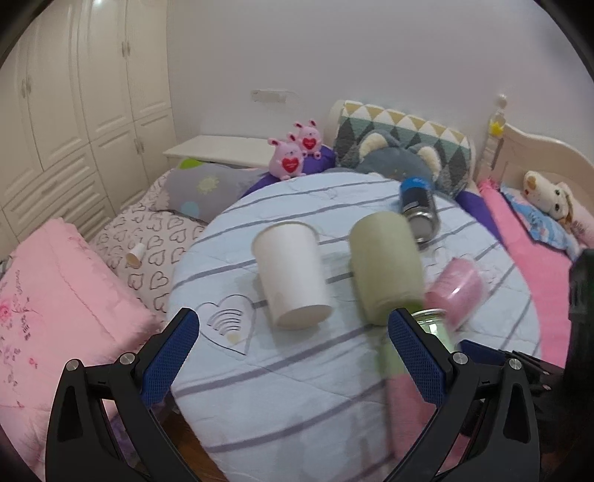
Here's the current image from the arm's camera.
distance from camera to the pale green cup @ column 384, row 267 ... 20.5 centimeters
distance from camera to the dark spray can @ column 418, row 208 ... 28.9 centimeters
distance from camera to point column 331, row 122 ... 101.2 centimeters
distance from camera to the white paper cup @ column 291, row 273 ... 19.8 centimeters
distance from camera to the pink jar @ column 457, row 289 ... 18.5 centimeters
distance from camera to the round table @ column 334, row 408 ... 15.5 centimeters
